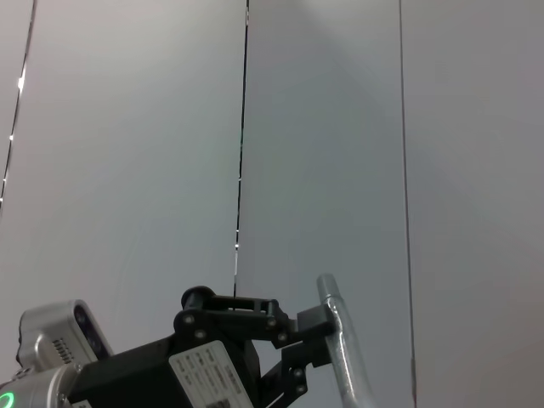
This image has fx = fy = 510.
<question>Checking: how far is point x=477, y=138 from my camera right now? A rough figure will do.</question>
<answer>611 mm</answer>
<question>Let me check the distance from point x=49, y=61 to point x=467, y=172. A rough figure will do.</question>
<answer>668 mm</answer>
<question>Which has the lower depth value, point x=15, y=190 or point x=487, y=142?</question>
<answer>point x=487, y=142</answer>
